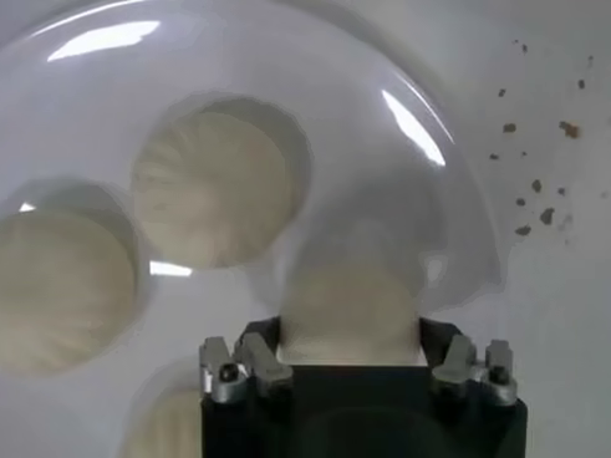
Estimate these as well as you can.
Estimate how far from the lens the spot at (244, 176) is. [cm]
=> It's roughly 22.4 cm from the lens.
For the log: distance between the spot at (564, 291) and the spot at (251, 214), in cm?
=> Best guess: 20.5 cm.
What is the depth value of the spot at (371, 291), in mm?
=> 228 mm.
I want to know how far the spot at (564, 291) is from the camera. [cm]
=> It's 25.3 cm away.
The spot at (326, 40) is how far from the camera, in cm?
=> Around 21.9 cm.
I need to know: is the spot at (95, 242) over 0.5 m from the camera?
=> Nope
